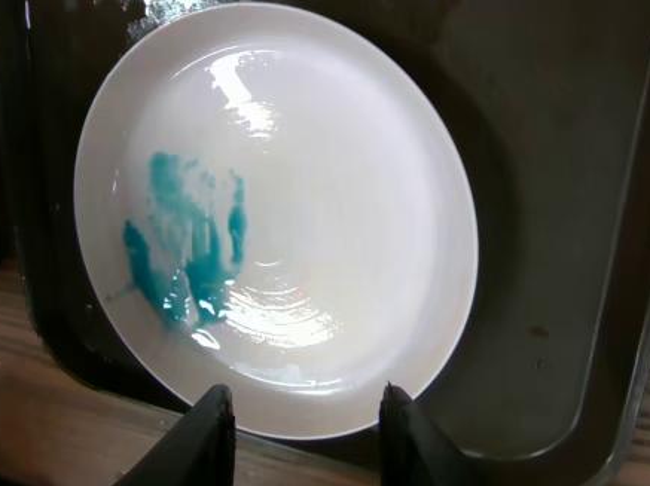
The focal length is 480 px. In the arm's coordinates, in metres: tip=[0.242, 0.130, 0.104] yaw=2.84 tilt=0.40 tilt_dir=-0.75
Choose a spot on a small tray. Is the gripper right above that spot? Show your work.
Small tray: pixel (564, 58)
Spot straight below the gripper: (406, 251)
Gap right in the picture: about 0.049 m
Gap up in the picture: about 0.073 m
Picture right, in the arm's axes = (cos(yaw), sin(yaw)) = (cos(2.84), sin(2.84)) = (-0.955, 0.297)
Picture up, in the arm's axes = (-sin(yaw), cos(yaw)) = (-0.297, -0.955)
Move = gap right * picture right + gap up * picture up = 0.049 * (-0.955, 0.297) + 0.073 * (-0.297, -0.955) = (-0.068, -0.055) m
Target = tip + move = (0.242, 0.130) + (-0.068, -0.055) = (0.174, 0.075) m
Length of the move = sqrt((-0.068)^2 + (-0.055)^2) = 0.087 m
Lined up (within 0.02 m)? 0.087 >= 0.02, so no
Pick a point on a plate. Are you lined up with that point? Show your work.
Plate: pixel (275, 214)
Spot straight below the gripper: (406, 251)
Gap right in the picture: about -0.059 m
Gap up in the picture: about 0.010 m
Picture right, in the arm's axes = (cos(yaw), sin(yaw)) = (cos(2.84), sin(2.84)) = (-0.955, 0.297)
Picture up, in the arm's axes = (-sin(yaw), cos(yaw)) = (-0.297, -0.955)
Move = gap right * picture right + gap up * picture up = -0.059 * (-0.955, 0.297) + 0.010 * (-0.297, -0.955) = (0.053, -0.027) m
Target = tip + move = (0.242, 0.130) + (0.053, -0.027) = (0.295, 0.103) m
Length of the move = sqrt(0.053^2 + (-0.027)^2) = 0.059 m
Lined up (within 0.02 m)? 0.059 >= 0.02, so no
